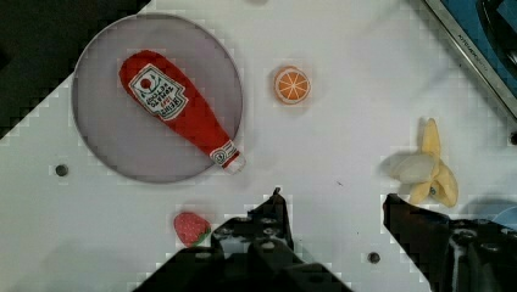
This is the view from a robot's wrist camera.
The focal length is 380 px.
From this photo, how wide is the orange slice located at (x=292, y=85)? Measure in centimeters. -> 5.3 centimeters
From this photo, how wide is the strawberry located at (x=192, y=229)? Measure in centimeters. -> 5.3 centimeters
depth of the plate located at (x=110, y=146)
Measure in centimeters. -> 54.0 centimeters
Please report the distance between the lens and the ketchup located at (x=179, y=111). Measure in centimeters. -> 49.5 centimeters
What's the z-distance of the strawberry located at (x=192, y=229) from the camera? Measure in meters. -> 0.543 meters
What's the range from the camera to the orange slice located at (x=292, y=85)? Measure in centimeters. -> 54.4 centimeters
